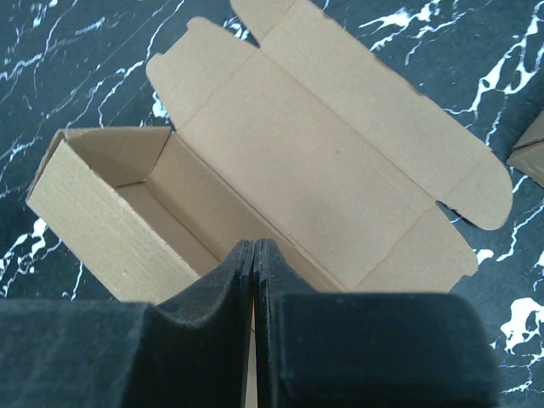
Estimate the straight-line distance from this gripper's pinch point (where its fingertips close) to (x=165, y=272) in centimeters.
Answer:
4.6

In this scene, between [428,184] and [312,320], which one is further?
[428,184]

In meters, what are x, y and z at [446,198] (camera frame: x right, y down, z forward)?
(0.123, -0.006, 0.235)

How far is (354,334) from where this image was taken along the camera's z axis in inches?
1.26

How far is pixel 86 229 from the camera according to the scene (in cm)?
16.8

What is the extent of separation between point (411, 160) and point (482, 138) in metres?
0.051

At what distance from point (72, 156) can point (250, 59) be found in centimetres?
15.0

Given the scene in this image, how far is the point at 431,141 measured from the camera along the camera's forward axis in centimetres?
23.7

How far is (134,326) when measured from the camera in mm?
33

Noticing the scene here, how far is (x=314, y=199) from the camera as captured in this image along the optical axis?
9.70 inches

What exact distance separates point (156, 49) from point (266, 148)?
11.9cm

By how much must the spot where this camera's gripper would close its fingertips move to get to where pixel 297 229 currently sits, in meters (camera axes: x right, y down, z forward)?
(0.026, 0.000, 0.098)

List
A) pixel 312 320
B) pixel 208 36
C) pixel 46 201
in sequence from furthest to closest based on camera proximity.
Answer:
pixel 208 36
pixel 46 201
pixel 312 320

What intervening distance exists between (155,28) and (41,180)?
161mm

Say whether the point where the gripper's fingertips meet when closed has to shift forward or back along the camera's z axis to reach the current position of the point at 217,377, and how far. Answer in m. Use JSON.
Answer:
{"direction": "back", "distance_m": 0.086}

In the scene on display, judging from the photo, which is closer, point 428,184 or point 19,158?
point 428,184

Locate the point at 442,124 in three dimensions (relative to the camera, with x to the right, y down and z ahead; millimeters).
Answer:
(121, -59, 236)

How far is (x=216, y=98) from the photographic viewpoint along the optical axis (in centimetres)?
25.6

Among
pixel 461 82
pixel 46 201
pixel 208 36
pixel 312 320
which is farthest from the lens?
pixel 208 36

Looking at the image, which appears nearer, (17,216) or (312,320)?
(312,320)

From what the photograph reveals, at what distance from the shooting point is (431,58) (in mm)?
238

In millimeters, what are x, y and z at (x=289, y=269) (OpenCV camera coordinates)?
(5, 19, 103)

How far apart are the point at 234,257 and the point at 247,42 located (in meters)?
0.201

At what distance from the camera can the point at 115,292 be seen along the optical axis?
0.565ft

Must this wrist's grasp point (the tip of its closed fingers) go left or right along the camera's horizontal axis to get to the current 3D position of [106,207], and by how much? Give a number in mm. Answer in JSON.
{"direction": "left", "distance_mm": 73}

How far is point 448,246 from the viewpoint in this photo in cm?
23.4

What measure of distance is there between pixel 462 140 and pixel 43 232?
0.332 meters
